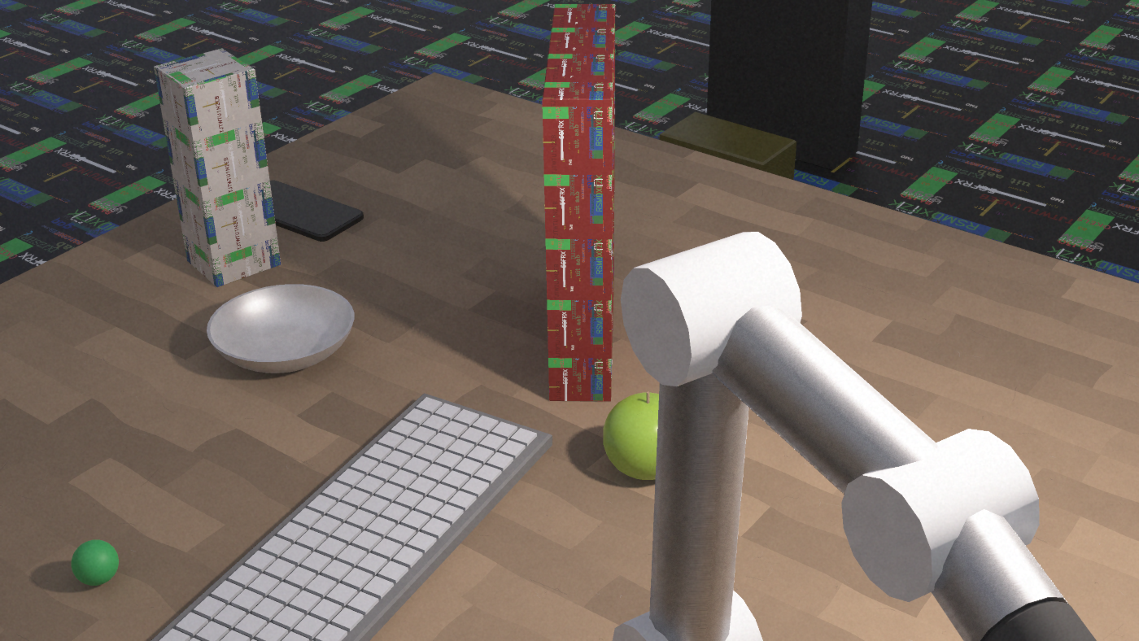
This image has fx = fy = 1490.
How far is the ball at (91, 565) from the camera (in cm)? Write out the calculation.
True size ~ 3.3 cm
Endpoints: (78, 579), (111, 546)
Apparent size = sqrt((111 - 78)**2 + (579 - 546)**2) = 47 px
Depth = focal length * true size / apparent size = 1490 * 3.3 / 47 = 104.6 cm
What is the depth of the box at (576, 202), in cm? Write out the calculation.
True size ~ 5.6 cm
Endpoints: (544, 202), (613, 202)
Apparent size = 613 - 544 = 69 px
Depth = focal length * true size / apparent size = 1490 * 5.6 / 69 = 120.9 cm
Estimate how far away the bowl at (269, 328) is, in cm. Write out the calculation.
True size ~ 13.1 cm
Endpoints: (207, 328), (351, 328)
Apparent size = 351 - 207 = 144 px
Depth = focal length * true size / apparent size = 1490 * 13.1 / 144 = 135.5 cm
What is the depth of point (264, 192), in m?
1.477
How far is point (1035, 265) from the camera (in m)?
1.507
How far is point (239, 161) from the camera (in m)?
1.444
